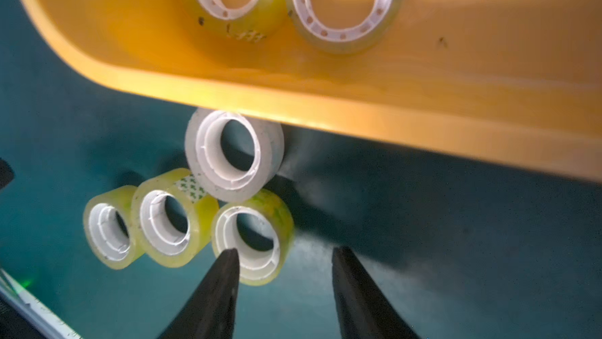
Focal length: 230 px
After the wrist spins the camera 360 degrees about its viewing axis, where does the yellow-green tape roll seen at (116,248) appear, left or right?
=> left
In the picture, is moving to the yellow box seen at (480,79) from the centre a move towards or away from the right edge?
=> towards
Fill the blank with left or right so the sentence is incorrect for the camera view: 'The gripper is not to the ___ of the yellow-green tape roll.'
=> right
